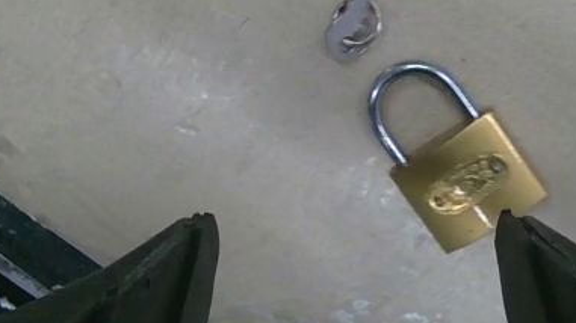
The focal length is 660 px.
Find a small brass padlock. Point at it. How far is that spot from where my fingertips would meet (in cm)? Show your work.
Where the fingertips would meet: pixel (358, 220), depth ~ 14.8 cm
Small brass padlock: pixel (464, 178), depth ~ 19.3 cm
Ahead = object depth - fingertip depth = 19.3 - 14.8 = 4.5 cm
Right of the fingertips ~ 3.1 cm
Down from the fingertips ~ -0.4 cm
Total distance = sqrt(ahead**2 + right**2 + down**2) = sqrt(4.5**2 + 3.1**2 + (-0.4)**2) = 5.5 cm
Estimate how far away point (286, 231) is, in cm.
22.0
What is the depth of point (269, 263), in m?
0.224
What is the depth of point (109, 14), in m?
0.213
